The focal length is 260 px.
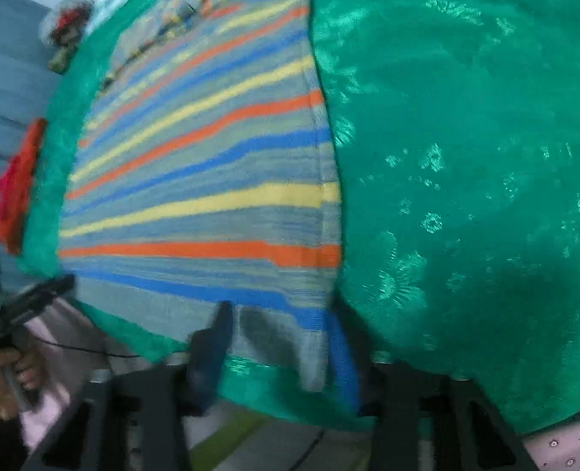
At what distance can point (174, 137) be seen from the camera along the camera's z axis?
0.492ft

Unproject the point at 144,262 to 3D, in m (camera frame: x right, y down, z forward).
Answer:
(-0.091, 0.017, 0.147)

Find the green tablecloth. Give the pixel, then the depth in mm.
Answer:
(466, 160), 82 mm

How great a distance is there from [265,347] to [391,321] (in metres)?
0.054

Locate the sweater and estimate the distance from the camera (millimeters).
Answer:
[205,185], 130 millimeters

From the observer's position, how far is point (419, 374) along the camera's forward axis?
6.5 cm

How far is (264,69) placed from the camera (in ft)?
0.408

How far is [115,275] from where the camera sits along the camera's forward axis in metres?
0.163

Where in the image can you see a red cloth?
(17, 185)

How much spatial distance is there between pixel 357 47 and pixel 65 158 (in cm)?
43.0

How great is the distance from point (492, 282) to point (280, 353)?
0.090 meters

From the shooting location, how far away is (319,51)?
0.116 metres

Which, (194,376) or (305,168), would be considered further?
(305,168)

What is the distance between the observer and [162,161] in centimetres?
15.1

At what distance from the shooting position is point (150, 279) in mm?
143

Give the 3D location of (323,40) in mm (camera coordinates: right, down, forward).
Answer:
(20, -107, 115)

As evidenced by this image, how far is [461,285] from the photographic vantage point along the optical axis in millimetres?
79

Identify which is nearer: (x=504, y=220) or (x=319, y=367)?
(x=504, y=220)

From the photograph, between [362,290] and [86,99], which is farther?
[86,99]

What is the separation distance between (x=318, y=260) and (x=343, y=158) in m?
0.043
